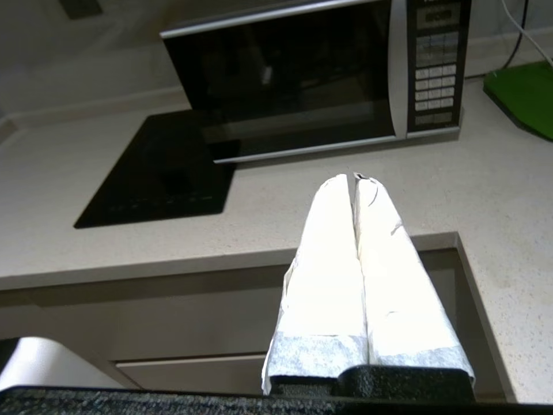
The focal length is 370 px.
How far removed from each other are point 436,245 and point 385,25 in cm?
35.2

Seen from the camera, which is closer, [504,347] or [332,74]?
[504,347]

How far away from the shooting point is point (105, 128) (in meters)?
1.086

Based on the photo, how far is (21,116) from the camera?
1.209 meters

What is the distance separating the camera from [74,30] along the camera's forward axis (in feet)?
3.324

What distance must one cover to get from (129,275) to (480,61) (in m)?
0.946

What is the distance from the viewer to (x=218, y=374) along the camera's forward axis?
974 mm

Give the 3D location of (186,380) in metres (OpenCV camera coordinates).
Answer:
(-0.237, 0.463, 1.019)

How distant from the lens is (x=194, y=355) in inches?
36.70

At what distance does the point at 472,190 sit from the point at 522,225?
0.099m

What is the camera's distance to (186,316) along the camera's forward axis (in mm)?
812

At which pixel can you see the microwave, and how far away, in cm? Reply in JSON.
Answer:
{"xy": [314, 74], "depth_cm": 62.7}

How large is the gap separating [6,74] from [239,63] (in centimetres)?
86.7

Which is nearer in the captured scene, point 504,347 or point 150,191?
point 504,347

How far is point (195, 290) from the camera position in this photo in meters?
0.733

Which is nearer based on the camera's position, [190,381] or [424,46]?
[424,46]

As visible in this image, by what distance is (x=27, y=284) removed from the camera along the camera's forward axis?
2.373 ft

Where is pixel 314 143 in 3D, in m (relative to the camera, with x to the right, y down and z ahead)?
(0.075, -0.125, 0.717)
